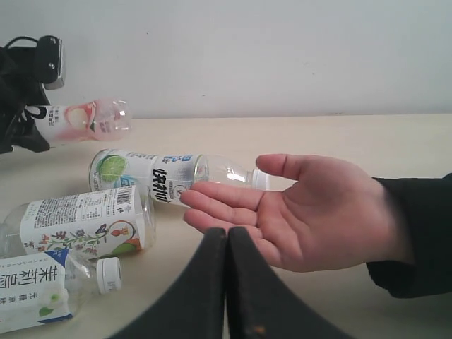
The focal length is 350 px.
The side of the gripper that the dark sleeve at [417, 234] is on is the right.
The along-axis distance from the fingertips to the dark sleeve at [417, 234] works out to 0.082 meters.
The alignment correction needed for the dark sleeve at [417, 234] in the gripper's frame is 0.119 meters right and 0.047 meters down.
